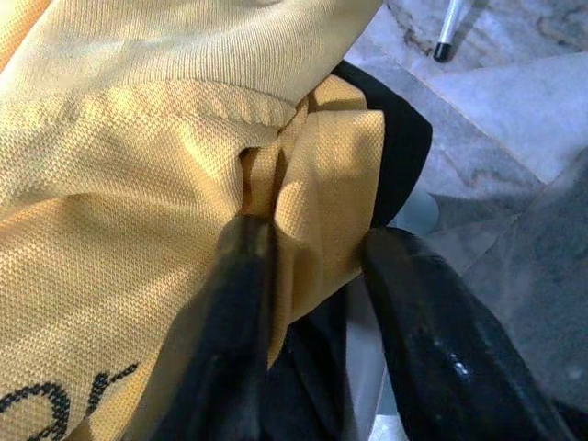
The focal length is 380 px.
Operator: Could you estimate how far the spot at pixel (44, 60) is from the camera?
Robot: 8.6 centimetres
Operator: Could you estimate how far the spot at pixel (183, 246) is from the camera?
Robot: 9.9 centimetres
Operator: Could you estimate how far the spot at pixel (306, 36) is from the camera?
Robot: 10.8 centimetres
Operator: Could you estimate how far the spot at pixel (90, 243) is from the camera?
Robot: 8.8 centimetres
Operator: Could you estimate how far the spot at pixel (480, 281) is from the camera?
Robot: 64.3 centimetres
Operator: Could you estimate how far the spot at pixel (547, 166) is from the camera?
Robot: 62.9 centimetres
